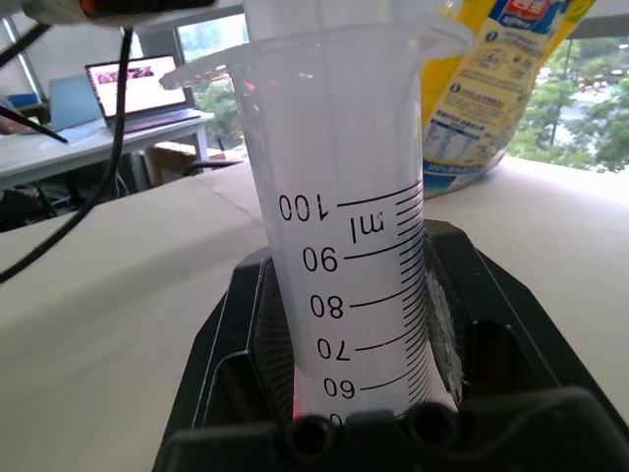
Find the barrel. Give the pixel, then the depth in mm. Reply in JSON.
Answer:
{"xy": [345, 246], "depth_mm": 70}

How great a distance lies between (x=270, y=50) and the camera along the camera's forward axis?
0.063 metres

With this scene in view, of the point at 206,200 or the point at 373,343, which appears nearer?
the point at 373,343

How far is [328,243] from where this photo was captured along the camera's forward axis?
0.070 m

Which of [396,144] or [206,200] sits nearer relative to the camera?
[396,144]

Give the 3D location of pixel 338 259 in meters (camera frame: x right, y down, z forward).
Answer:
(0.005, 0.004, 0.071)

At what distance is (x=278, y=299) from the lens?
0.080 meters

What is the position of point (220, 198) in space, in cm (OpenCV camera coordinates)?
(-11.6, -4.9, 50.5)

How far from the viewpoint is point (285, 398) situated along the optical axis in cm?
6.9

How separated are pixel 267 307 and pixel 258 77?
4.0 centimetres

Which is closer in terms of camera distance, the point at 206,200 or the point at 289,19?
the point at 289,19

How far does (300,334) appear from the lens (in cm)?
8.0

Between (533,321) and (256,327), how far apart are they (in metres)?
0.045

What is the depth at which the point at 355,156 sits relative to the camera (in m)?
0.066

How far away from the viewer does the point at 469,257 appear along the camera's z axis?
71 millimetres

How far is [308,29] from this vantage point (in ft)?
0.209
